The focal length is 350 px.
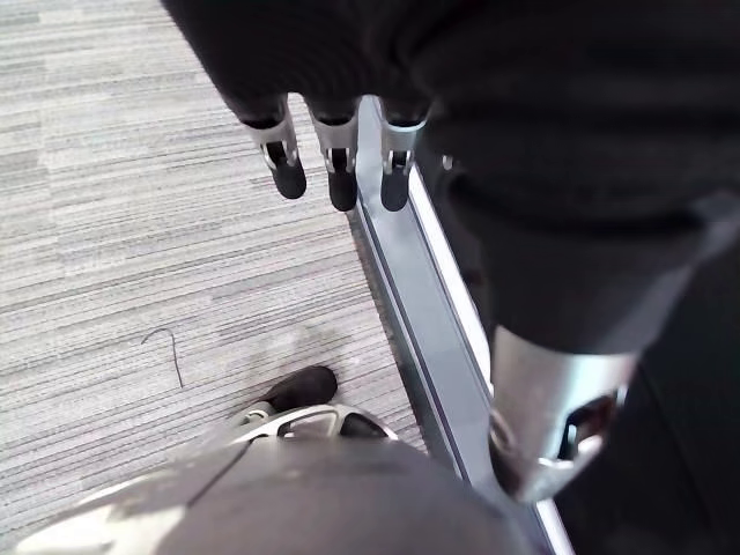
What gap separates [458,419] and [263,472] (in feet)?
1.143

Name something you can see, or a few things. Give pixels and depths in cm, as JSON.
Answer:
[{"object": "stripy grey carpet", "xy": [139, 230], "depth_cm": 57.7}]

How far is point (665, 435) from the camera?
1.660ft

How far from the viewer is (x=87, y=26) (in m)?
0.657

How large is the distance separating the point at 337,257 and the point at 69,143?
49.0 cm

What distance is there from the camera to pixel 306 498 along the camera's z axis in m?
0.125

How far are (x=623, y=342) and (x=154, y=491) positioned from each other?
0.216m

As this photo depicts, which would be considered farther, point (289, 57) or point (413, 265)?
point (413, 265)

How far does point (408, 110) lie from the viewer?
0.119 m

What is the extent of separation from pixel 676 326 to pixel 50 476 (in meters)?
0.903

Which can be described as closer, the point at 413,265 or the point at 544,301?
the point at 544,301

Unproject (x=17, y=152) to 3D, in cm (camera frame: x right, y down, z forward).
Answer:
(-59.9, -22.5, 56.9)

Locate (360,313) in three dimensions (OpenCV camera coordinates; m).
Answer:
(-0.034, 0.045, 0.611)

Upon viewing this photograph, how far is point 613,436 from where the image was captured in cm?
49.2

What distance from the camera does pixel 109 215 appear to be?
574mm

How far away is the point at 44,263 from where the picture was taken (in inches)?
21.07

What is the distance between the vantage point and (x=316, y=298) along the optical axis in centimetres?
60.4
